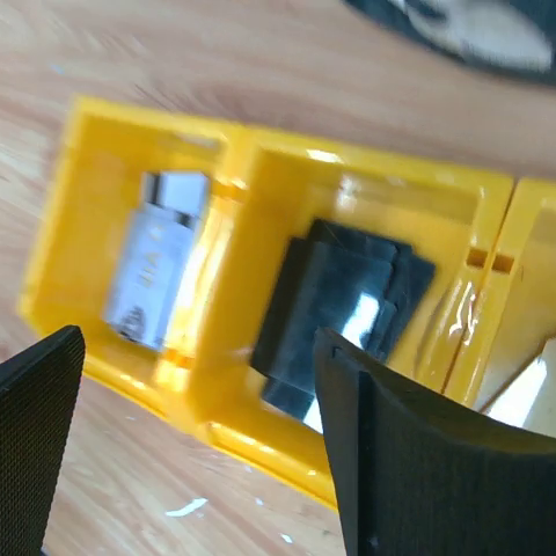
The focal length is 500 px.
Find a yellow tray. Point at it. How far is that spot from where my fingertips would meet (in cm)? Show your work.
Where the fingertips would meet: pixel (197, 340), depth ≈ 14.9 cm
Yellow tray: pixel (292, 178), depth ≈ 27.4 cm
Ahead = object depth − fingertip depth = 27.4 − 14.9 = 12.5 cm
Right of the fingertips ≈ 4.7 cm
Down from the fingertips ≈ -7.2 cm
Total distance = √(ahead² + right² + down²) = √(12.5² + 4.7² + (-7.2)²) = 15.2 cm
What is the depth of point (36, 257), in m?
0.309
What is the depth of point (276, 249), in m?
0.293
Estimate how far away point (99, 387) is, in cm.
37.8
